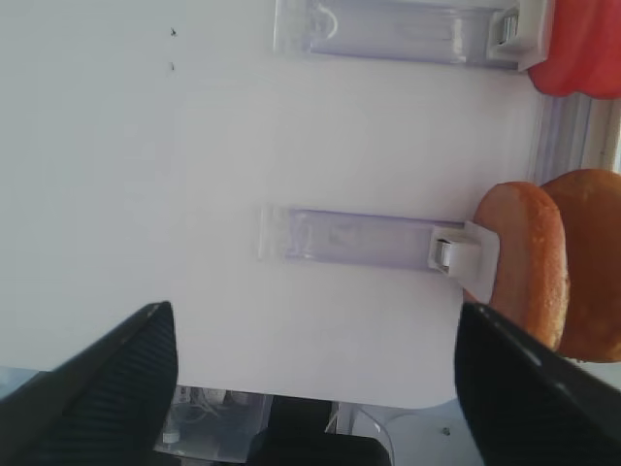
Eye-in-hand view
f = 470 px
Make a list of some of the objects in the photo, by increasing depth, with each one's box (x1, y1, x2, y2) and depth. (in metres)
- brown bread bun: [474, 182, 569, 350], 0.207 m
- brown bread bun: [542, 170, 621, 362], 0.237 m

